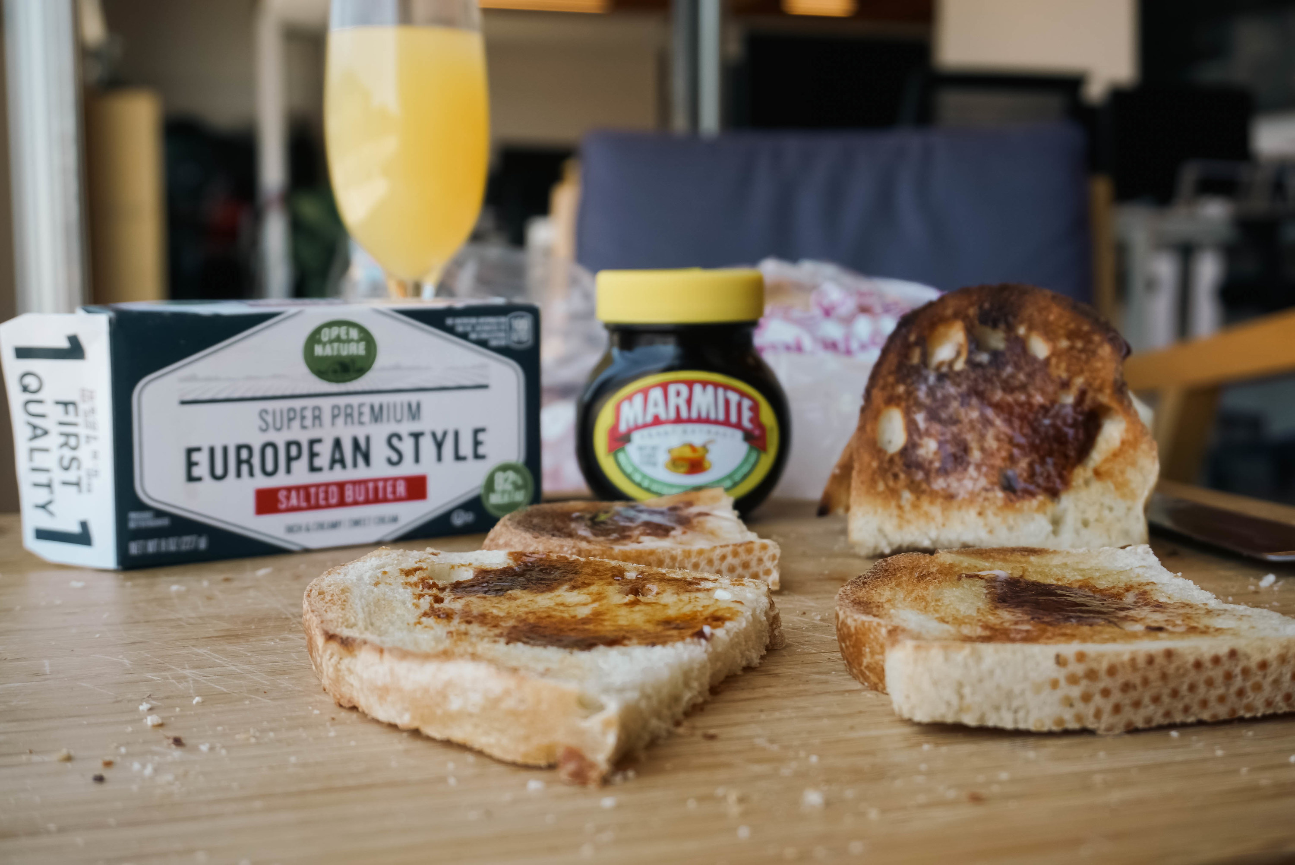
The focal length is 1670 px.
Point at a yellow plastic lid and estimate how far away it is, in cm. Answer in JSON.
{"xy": [680, 295], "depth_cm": 50.1}
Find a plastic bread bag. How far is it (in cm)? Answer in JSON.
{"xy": [825, 355], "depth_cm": 58.4}
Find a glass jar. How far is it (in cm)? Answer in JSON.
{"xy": [683, 389], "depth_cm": 50.7}
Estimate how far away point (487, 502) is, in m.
0.52
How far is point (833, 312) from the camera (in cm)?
60.5
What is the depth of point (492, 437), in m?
0.52
